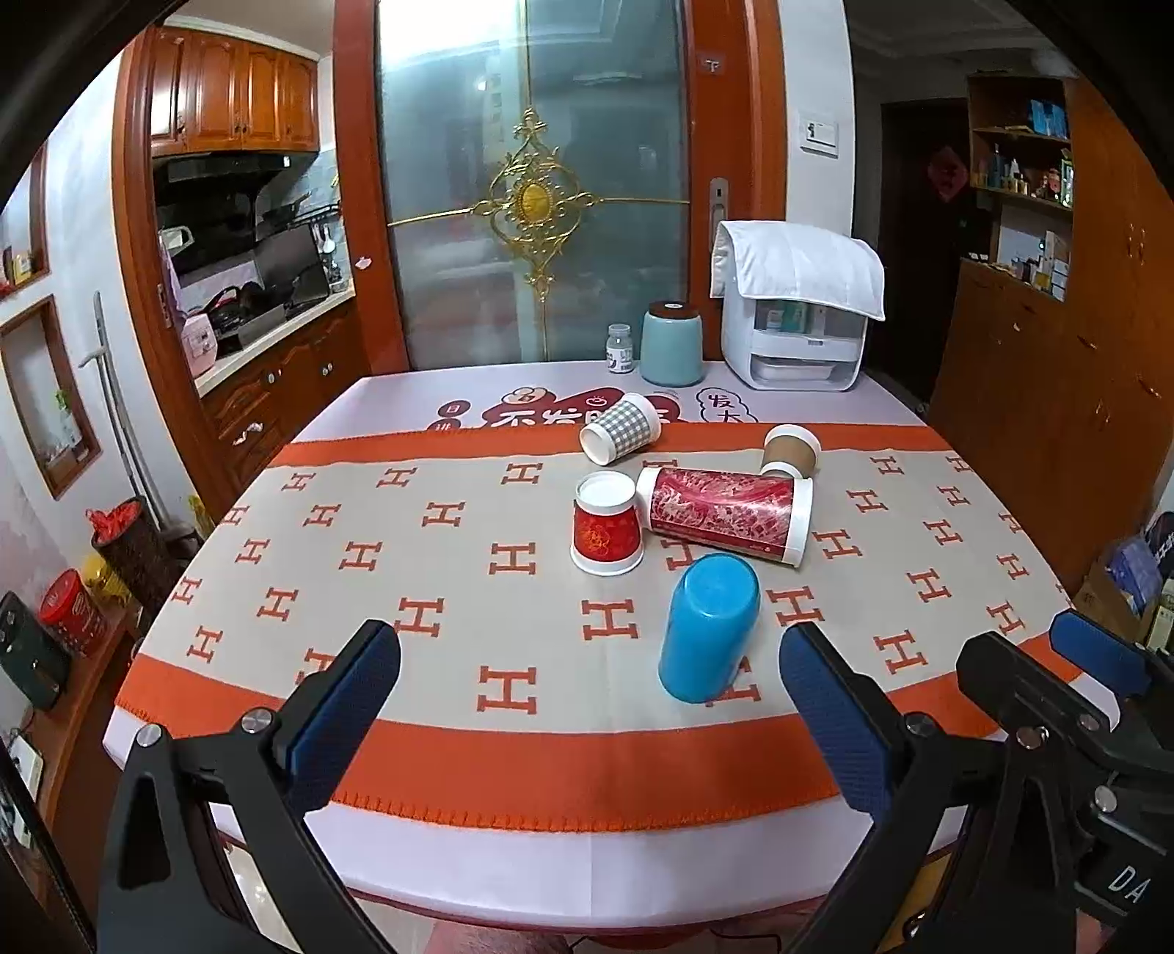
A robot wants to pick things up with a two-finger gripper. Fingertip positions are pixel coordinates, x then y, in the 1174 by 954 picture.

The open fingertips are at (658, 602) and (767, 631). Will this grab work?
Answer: Yes

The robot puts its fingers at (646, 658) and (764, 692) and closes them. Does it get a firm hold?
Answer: No

